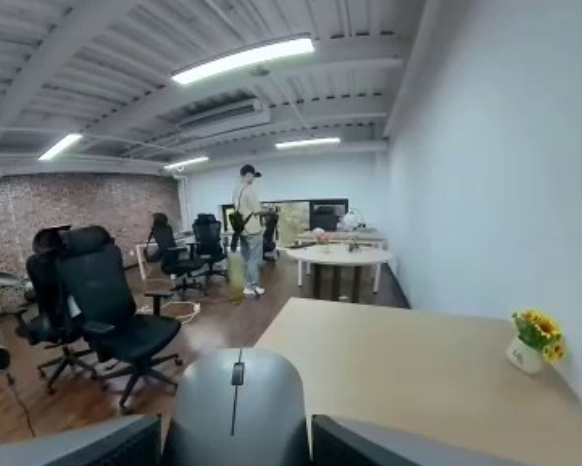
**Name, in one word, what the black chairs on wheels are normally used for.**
Sitting

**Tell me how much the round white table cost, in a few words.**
Can't tell from the photo.

**Give me the depth of point (52,312). Reply in plain English.**
Roughly 115.8cm from the viewpoint.

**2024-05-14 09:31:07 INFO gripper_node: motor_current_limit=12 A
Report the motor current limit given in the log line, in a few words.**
12 A

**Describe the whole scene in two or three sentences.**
This is an office-like room with a brick wall on the left, a pale wall on the right and long lights on the ceiling. Black wheeled chairs stand on the brown floor, and a person in a dark cap stands near a round white table. In the foreground there is a grey gripper beside a light wooden table with a small vase of yellow flowers.

**Would the person near (245,228) be more than 590cm from the camera in this shot? True or false?**
false

